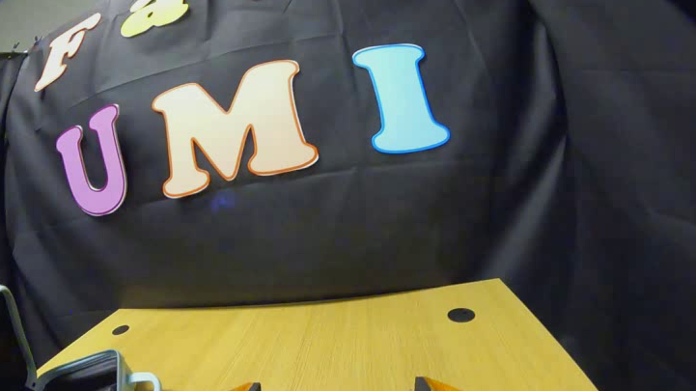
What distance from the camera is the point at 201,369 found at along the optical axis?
0.444m

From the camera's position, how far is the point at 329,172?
2.180 feet

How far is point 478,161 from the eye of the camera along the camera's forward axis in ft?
2.179

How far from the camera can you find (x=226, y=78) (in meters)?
0.655

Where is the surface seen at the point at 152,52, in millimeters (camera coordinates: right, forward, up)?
(-512, 633, 487)

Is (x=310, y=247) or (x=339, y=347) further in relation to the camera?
(x=310, y=247)

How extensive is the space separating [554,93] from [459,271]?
0.602 m

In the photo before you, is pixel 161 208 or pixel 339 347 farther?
pixel 161 208

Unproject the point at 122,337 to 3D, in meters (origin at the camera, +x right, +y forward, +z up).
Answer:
(-0.601, 0.561, -0.385)

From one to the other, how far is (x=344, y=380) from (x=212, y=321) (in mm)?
405

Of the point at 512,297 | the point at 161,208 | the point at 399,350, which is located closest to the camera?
the point at 399,350

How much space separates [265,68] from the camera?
657mm

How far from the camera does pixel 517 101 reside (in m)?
0.655

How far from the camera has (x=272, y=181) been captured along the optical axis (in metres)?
0.663

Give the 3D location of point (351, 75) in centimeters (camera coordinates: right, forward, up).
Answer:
(1.1, 66.2, 31.7)

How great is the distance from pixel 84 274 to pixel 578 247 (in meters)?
1.446

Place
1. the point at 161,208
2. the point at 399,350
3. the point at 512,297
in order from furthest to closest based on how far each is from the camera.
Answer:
the point at 161,208 → the point at 512,297 → the point at 399,350

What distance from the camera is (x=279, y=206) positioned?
668 mm

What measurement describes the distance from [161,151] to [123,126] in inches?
6.42

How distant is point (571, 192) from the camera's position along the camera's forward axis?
25.68 inches

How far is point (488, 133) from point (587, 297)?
54.9cm

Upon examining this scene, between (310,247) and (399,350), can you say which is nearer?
(399,350)

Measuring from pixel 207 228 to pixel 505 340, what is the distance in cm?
69.3
